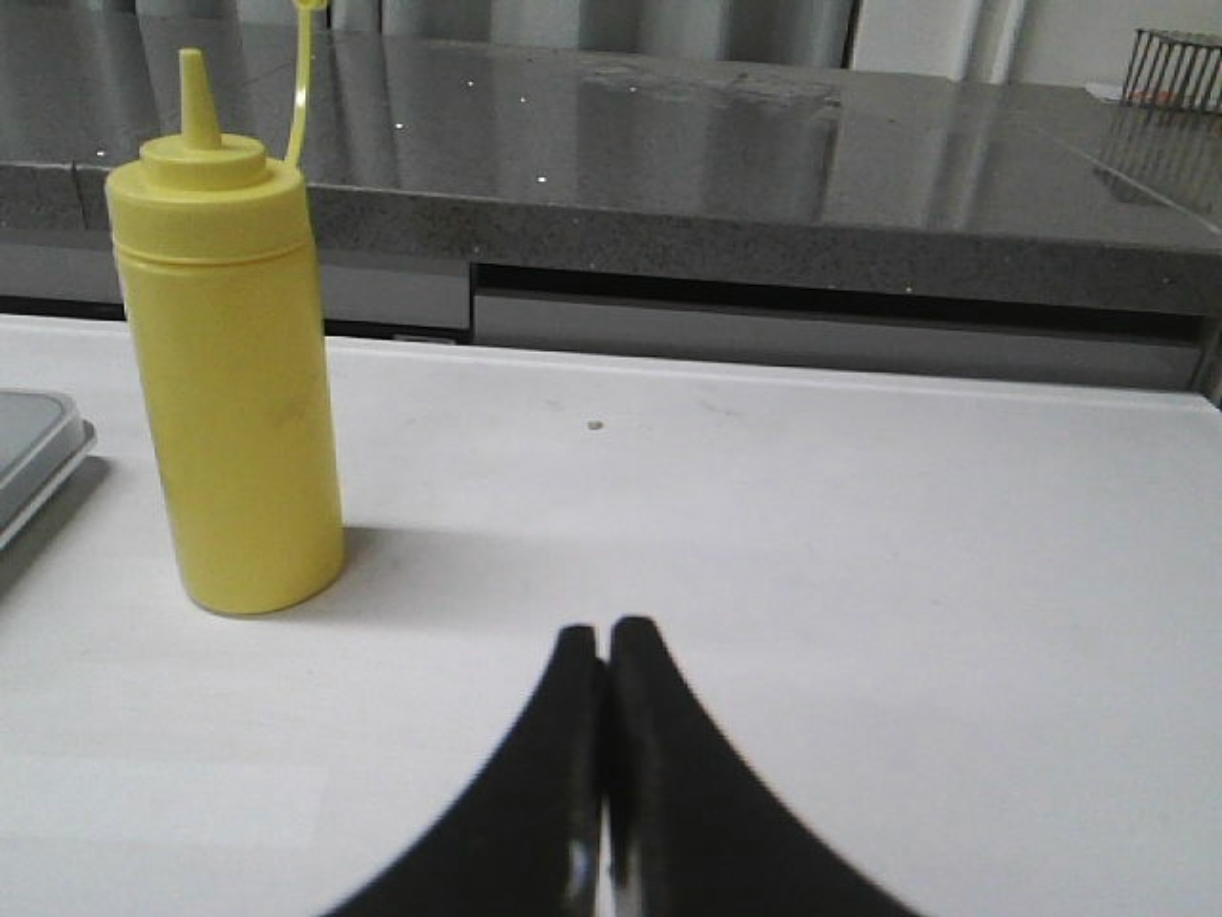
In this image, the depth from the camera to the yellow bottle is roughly 0.28 meters.
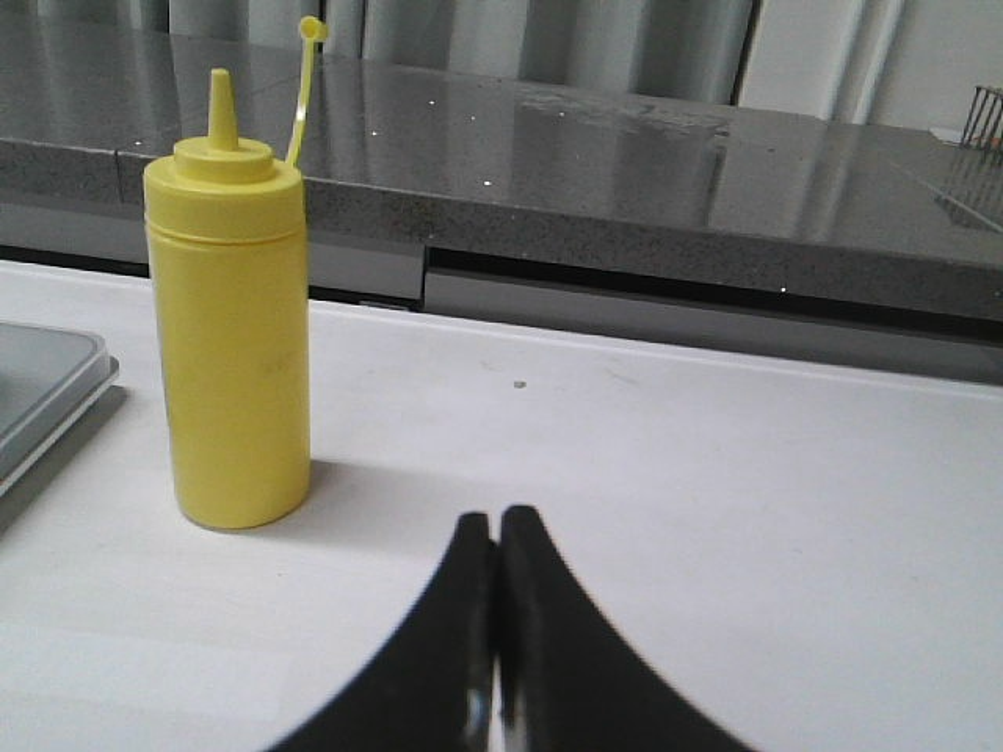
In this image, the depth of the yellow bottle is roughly 0.29 meters.
